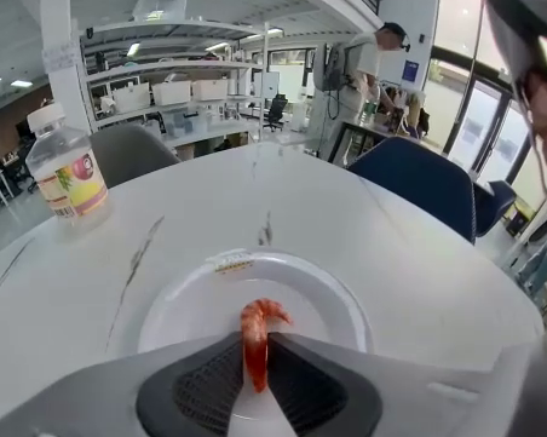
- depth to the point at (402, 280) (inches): 6.1
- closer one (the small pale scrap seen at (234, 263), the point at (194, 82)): small pale scrap seen at (234, 263)
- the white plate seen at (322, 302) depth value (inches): 5.0
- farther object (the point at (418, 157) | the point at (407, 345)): point at (418, 157)
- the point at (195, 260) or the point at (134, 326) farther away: point at (195, 260)
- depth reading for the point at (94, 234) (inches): 6.2
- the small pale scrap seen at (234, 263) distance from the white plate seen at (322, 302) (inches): 3.0
